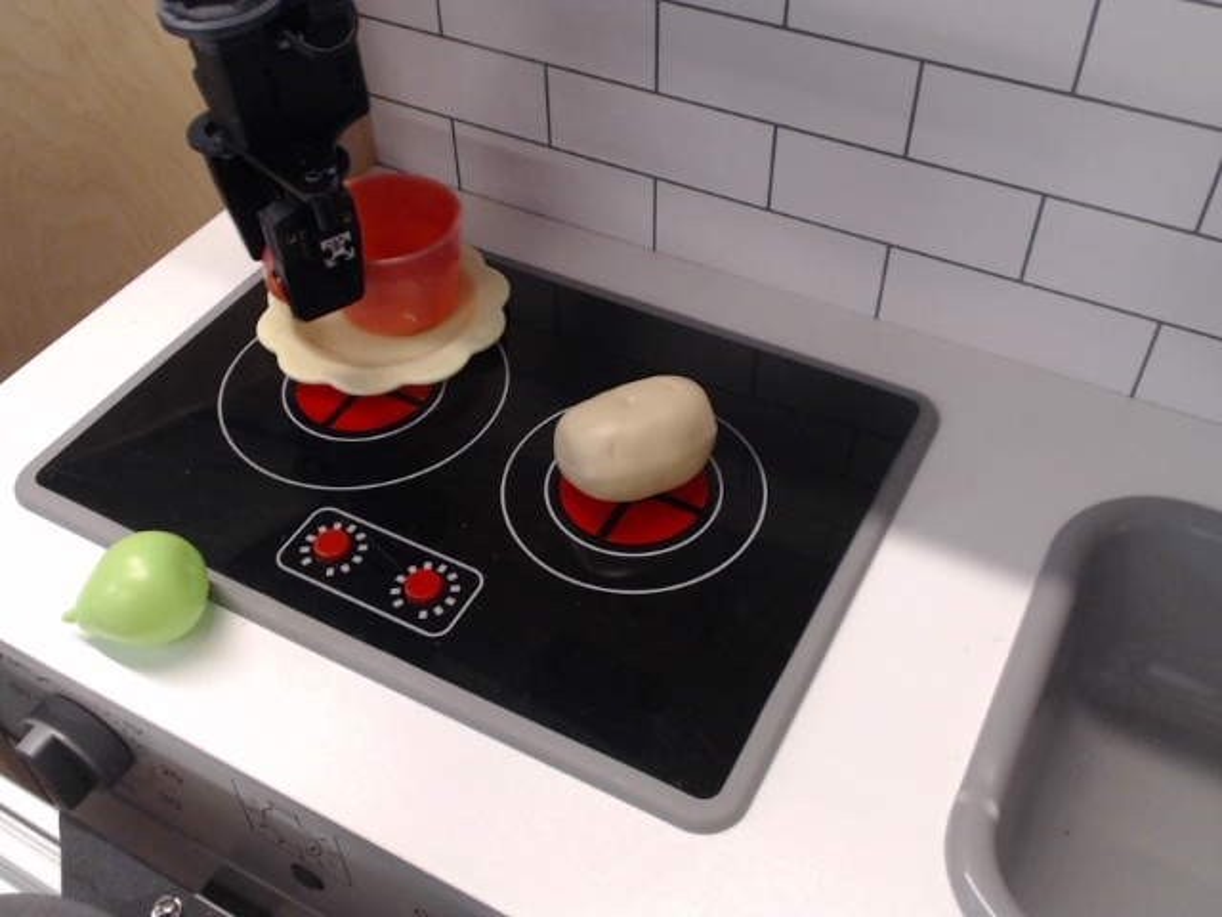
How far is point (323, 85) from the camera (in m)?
0.381
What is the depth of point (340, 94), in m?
0.387
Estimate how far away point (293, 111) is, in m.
0.381
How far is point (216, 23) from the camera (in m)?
0.346
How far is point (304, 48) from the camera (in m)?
0.369
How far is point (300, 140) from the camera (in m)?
0.384
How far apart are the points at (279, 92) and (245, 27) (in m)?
0.029
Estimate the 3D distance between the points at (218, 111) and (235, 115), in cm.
1.8
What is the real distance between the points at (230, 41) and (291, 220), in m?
0.058
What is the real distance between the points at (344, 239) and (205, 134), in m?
0.080
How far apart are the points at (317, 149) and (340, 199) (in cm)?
1.7
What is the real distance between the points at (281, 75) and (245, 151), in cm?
2.8
